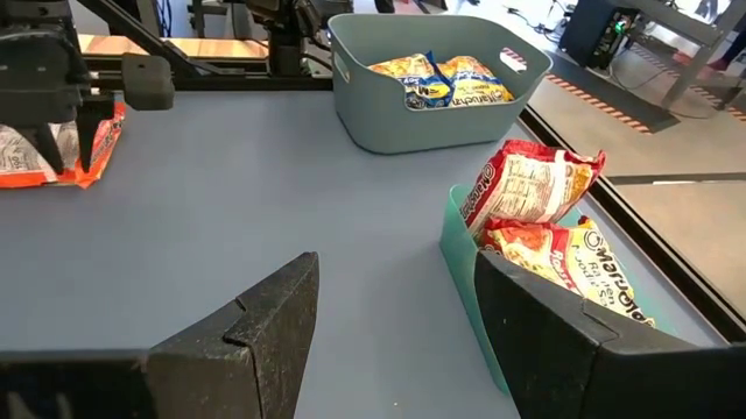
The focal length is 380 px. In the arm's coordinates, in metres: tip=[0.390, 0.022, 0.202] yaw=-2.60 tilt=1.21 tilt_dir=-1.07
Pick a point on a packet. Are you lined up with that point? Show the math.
Packet: pixel (534, 179)
Where the gripper would land if it went straight down: below the picture
Offset right in the picture ≈ 0.138 m
Offset up in the picture ≈ 0.192 m
Picture right, in the arm's axes = (cos(yaw), sin(yaw)) = (cos(-2.60), sin(-2.60)) = (-0.857, -0.516)
Picture up, in the arm's axes = (-sin(yaw), cos(yaw)) = (0.516, -0.857)
Move = offset right * picture right + offset up * picture up = 0.138 * (-0.857, -0.516) + 0.192 * (0.516, -0.857) = (-0.019, -0.236) m
New position = tip + move = (0.390, 0.022) + (-0.019, -0.236) = (0.371, -0.214) m
Distance to move = sqrt((-0.019)^2 + (-0.236)^2) = 0.237 m
Lined up (within 0.02 m)? 0.237 >= 0.02, so no
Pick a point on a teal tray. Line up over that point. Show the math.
Teal tray: pixel (457, 243)
Where the gripper would land if it went straight down: below the picture
Offset right in the picture ≈ 0.083 m
Offset up in the picture ≈ 0.175 m
Picture right, in the arm's axes = (cos(yaw), sin(yaw)) = (cos(-2.60), sin(-2.60)) = (-0.857, -0.516)
Picture up, in the arm's axes = (-sin(yaw), cos(yaw)) = (0.516, -0.857)
Move = offset right * picture right + offset up * picture up = 0.083 * (-0.857, -0.516) + 0.175 * (0.516, -0.857) = (0.019, -0.193) m
New position = tip + move = (0.390, 0.022) + (0.019, -0.193) = (0.409, -0.171) m
Distance to move = sqrt(0.019^2 + (-0.193)^2) = 0.194 m
Lined up before moving (within 0.02 m)? 0.194 >= 0.02, so no
